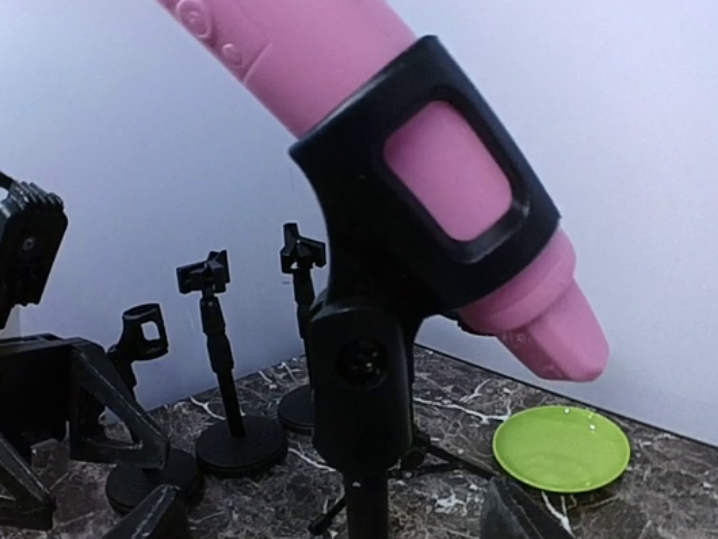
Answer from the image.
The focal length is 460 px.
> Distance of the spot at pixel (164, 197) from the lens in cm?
It's about 62.3 cm away.
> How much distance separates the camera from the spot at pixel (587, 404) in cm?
55.5 cm, roughly.
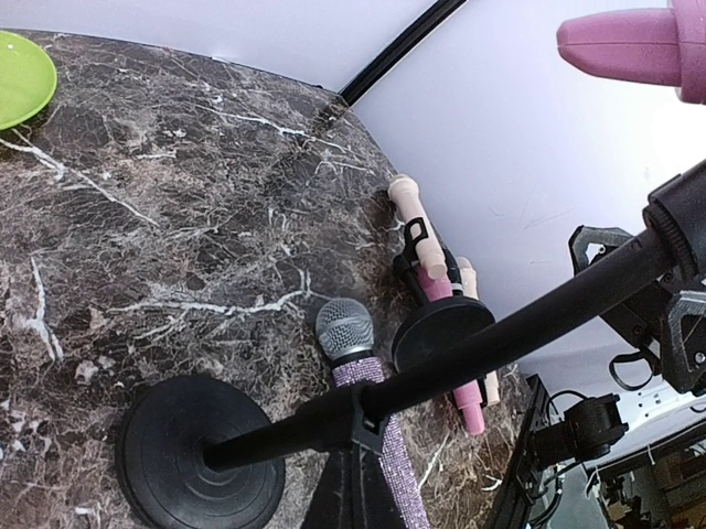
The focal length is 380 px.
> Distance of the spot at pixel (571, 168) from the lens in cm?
It's about 58.6 cm away.
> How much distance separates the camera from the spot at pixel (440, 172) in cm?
73.7 cm, roughly.
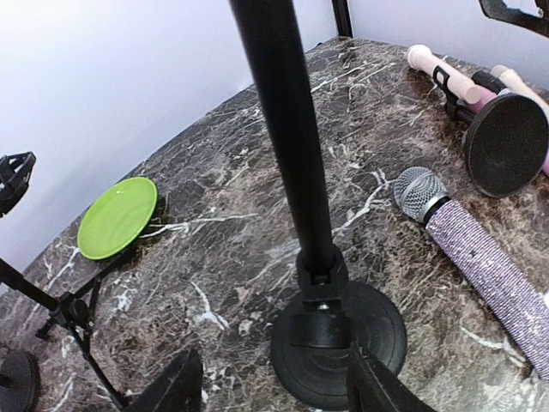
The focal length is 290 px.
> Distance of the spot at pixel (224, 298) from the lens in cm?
It's about 28.0 cm away.
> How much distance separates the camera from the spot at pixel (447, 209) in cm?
22.3 cm, roughly.
